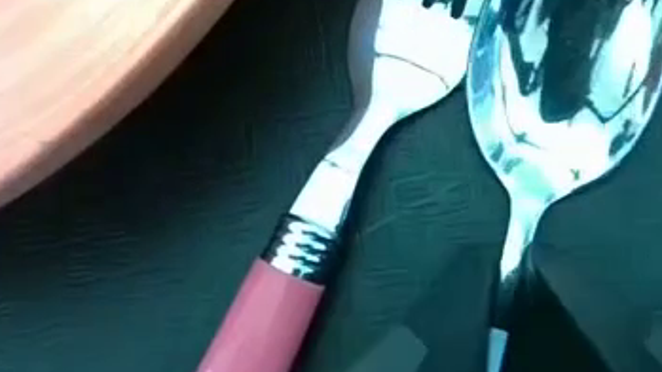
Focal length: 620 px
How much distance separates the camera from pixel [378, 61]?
11.3 centimeters.
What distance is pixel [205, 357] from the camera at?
10.9 centimeters.
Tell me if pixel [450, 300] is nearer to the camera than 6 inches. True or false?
True.
